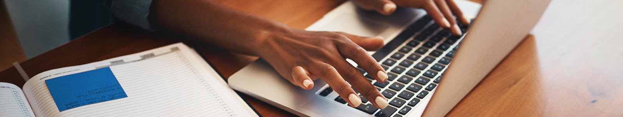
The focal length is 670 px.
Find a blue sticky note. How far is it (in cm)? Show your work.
Pixel: (85, 88)
Endpoints: (50, 93), (120, 84)
Apparent size = sqrt((120 - 50)^2 + (93 - 84)^2) = 71 px
True size ≈ 7.4 cm
Depth = focal length * true size / apparent size = 670 * 7.4 / 71 = 69.8 cm
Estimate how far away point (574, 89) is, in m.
0.76
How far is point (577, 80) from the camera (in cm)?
77.1
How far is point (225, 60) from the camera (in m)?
0.83
